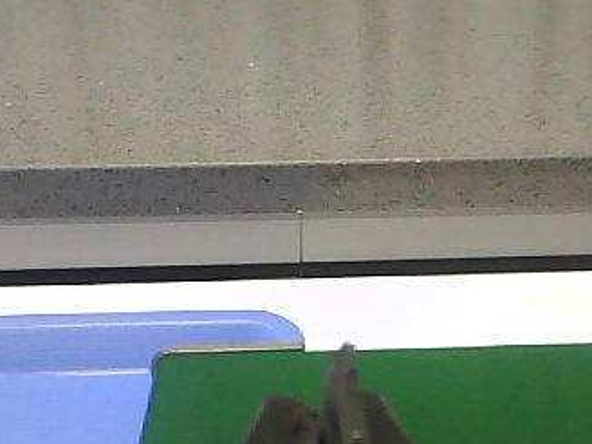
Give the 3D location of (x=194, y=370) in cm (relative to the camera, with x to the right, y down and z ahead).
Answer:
(-5.2, 7.6, 45.0)

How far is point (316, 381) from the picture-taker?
0.439m

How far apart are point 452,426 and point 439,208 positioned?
9.08 inches

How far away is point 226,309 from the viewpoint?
61.7 cm

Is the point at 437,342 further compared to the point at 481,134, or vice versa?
the point at 481,134

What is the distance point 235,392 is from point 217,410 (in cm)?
1.5

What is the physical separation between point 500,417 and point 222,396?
134 millimetres

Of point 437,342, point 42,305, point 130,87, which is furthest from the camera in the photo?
point 130,87

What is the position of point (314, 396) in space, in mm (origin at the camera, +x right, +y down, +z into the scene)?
(9, 85, 428)

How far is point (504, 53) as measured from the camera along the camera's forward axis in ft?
2.529

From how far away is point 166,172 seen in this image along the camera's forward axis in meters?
0.599

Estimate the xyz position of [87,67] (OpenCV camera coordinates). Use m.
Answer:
(-0.177, -0.131, 0.767)

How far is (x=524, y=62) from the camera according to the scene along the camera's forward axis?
2.449 ft

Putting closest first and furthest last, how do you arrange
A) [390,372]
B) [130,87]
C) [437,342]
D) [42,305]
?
[390,372], [437,342], [42,305], [130,87]

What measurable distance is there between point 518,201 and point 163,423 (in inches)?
12.10

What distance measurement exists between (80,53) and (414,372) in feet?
1.613

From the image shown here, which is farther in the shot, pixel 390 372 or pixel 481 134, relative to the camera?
pixel 481 134

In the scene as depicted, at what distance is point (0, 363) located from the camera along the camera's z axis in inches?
21.81

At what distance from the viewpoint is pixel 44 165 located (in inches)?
23.66

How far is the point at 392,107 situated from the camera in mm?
675

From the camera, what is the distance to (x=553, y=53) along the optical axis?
766 millimetres

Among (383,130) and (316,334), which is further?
(383,130)

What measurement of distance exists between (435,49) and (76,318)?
409 millimetres
